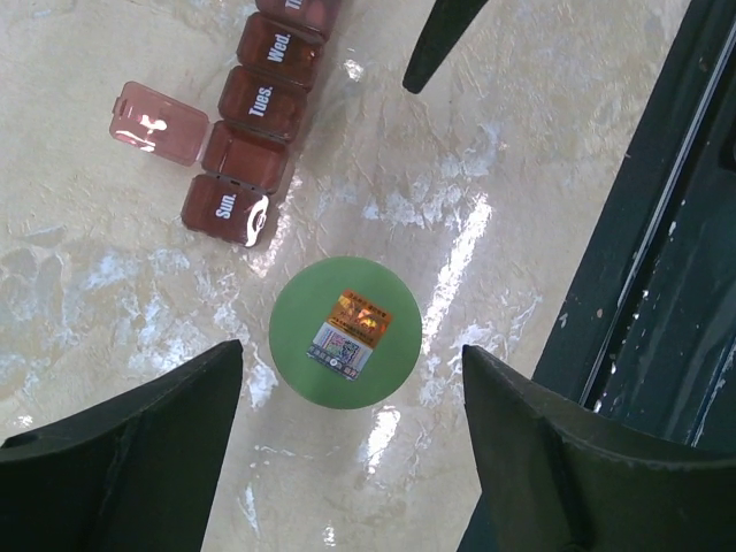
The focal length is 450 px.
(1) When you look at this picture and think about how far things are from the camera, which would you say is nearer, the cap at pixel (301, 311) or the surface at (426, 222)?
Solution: That would be the cap at pixel (301, 311).
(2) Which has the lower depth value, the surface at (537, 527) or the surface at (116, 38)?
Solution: Closer: the surface at (537, 527)
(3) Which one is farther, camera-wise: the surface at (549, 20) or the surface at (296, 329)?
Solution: The more distant is the surface at (549, 20).
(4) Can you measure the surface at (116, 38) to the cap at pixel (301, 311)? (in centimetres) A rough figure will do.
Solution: Roughly 20 centimeters in a straight line.
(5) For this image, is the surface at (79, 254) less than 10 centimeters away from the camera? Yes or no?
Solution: no
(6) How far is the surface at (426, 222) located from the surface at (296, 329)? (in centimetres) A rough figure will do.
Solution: ~13 centimeters
